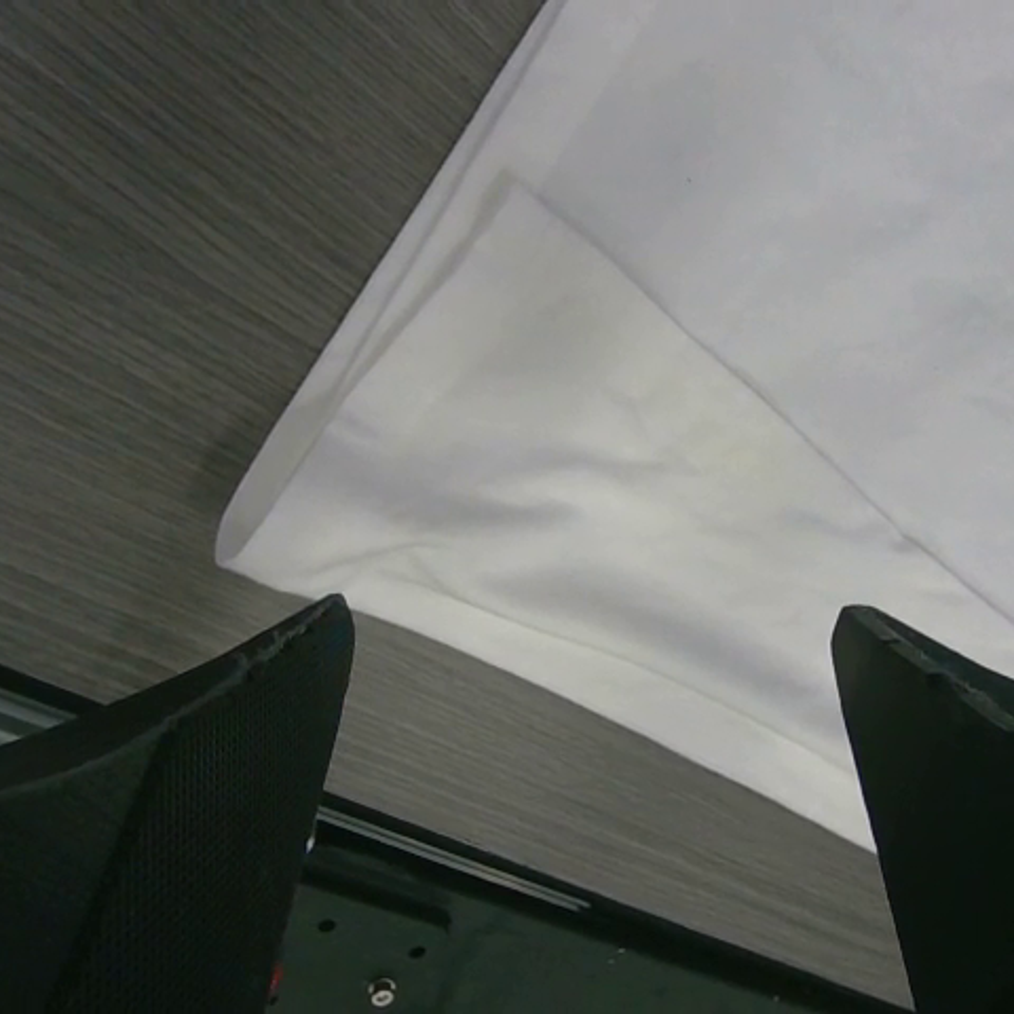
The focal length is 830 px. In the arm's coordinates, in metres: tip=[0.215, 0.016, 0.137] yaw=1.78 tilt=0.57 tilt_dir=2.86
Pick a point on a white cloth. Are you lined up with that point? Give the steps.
White cloth: at (962, 248)
Where the gripper would land: (488, 427)
Offset right in the picture ≈ 0.166 m
Offset up in the picture ≈ 0.051 m
Picture right, in the arm's axes = (cos(yaw), sin(yaw)) = (cos(1.78), sin(1.78)) = (-0.208, 0.978)
Picture up, in the arm's axes = (-sin(yaw), cos(yaw)) = (-0.978, -0.208)
Move = offset right × picture right + offset up × picture up = 0.166 × (-0.208, 0.978) + 0.051 × (-0.978, -0.208) = (-0.084, 0.152) m
Goal = tip + move = (0.215, 0.016) + (-0.084, 0.152) = (0.131, 0.168) m
Length of the move = √((-0.084)² + 0.152²) = 0.174 m
Lined up (within 0.02 m)? 0.174 ≥ 0.02, so no
